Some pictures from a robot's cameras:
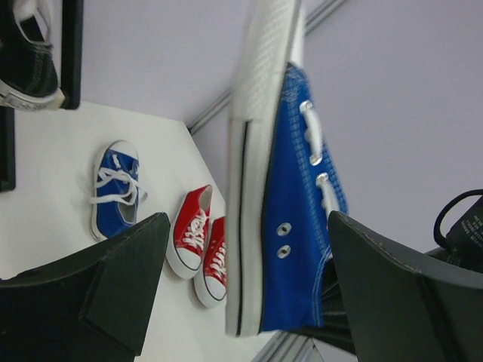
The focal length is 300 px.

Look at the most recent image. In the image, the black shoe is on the left.
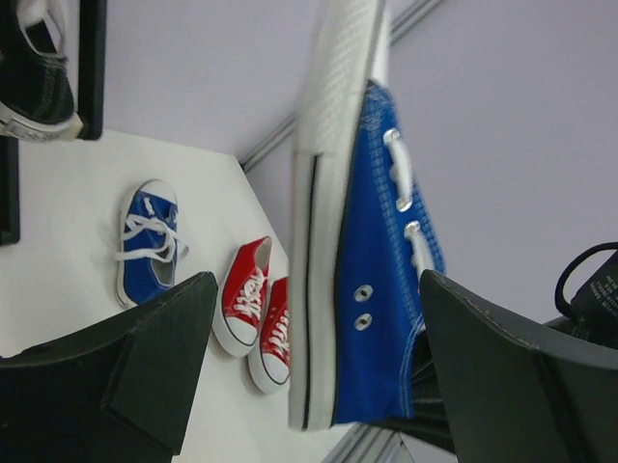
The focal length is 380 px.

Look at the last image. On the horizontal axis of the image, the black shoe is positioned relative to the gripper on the left.
